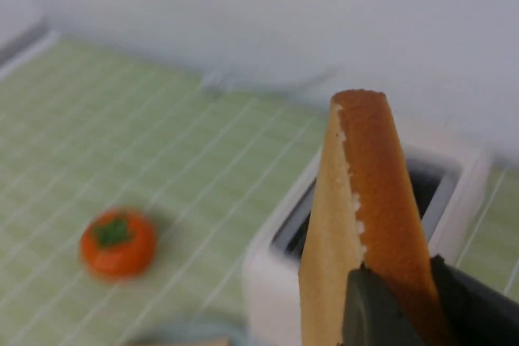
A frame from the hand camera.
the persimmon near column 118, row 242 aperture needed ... 8.3cm.
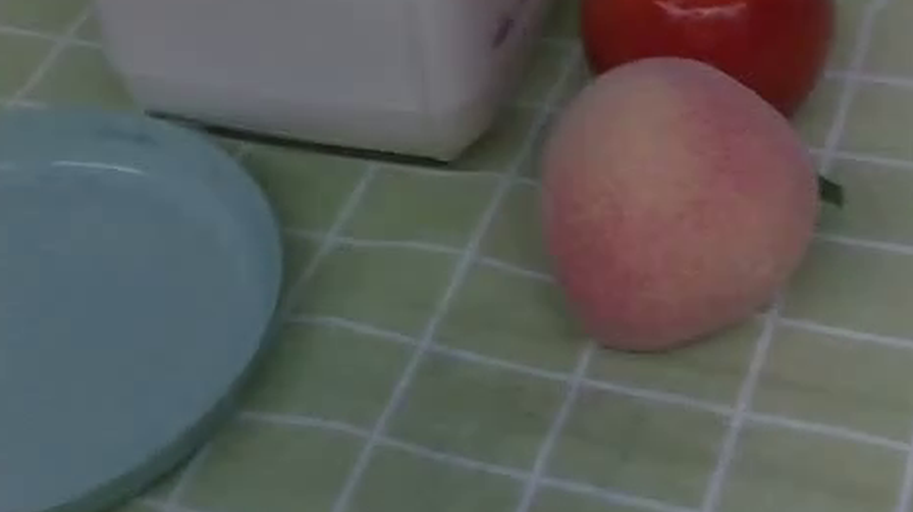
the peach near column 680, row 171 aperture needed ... 7.7cm.
